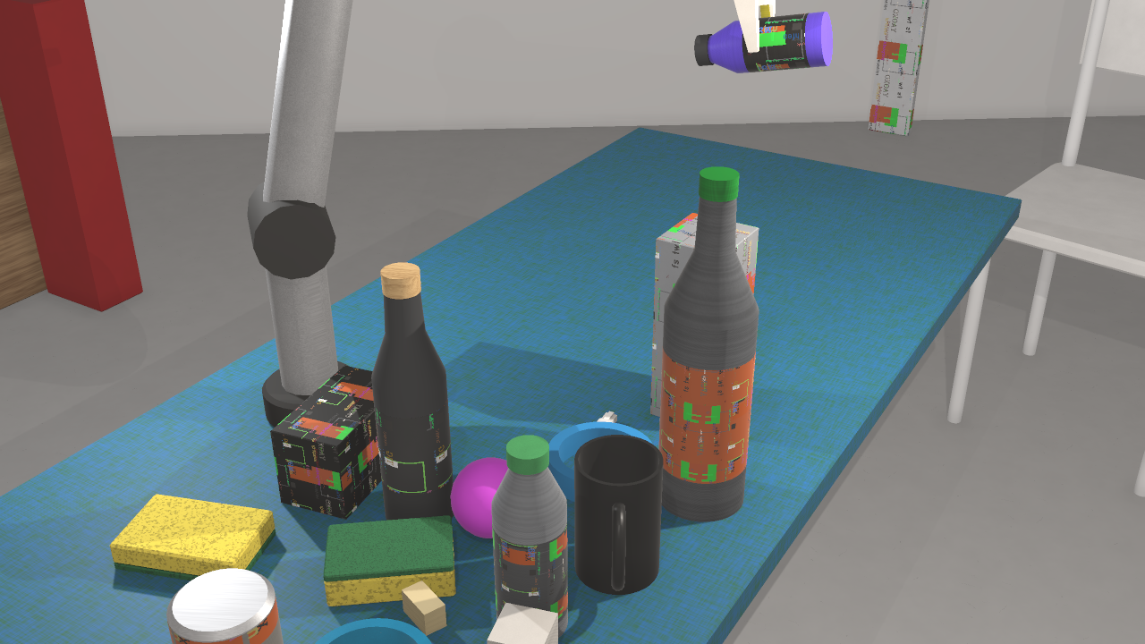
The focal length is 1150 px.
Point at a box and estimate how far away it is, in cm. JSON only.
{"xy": [330, 446], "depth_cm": 95.4}
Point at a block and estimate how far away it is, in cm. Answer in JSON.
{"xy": [424, 607], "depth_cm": 86.1}
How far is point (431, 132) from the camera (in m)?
4.049
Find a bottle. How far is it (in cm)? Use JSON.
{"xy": [530, 532], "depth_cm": 80.3}
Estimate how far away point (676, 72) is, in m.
4.022
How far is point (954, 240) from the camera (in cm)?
149.6
